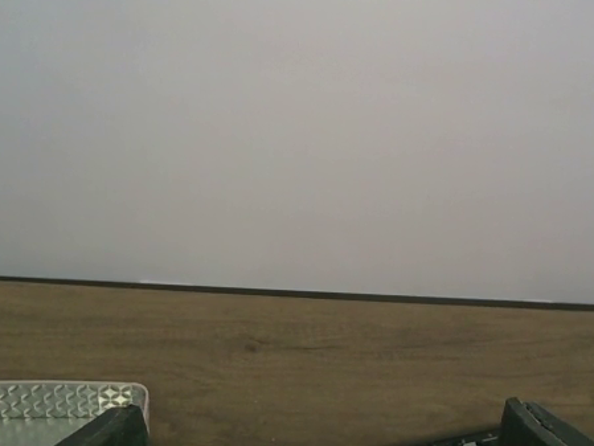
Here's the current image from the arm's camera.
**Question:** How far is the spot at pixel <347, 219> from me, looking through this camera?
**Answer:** Approximately 0.648 meters.

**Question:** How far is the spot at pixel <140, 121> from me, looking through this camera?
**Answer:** Approximately 0.559 meters.

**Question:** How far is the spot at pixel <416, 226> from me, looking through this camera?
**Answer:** Approximately 0.664 meters.

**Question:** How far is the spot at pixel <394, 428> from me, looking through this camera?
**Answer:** Approximately 0.495 meters.

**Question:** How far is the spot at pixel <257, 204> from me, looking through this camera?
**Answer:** Approximately 0.623 meters.

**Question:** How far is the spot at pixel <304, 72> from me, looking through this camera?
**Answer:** Approximately 0.551 meters.

